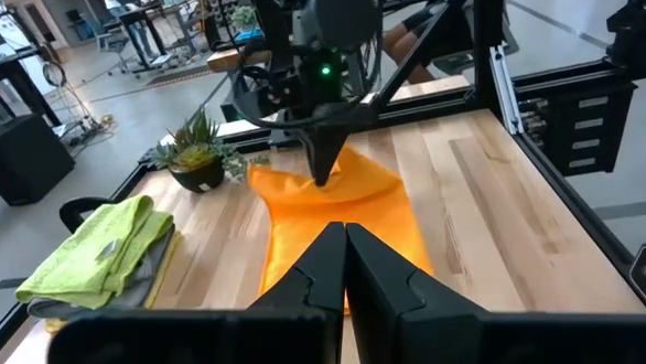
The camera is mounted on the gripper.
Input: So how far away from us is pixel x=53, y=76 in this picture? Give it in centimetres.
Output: 439.5 centimetres.
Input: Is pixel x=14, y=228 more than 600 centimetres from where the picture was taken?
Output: No.
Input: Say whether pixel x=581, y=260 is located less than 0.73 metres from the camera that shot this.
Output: Yes.
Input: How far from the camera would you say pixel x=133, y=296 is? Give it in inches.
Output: 17.9 inches.
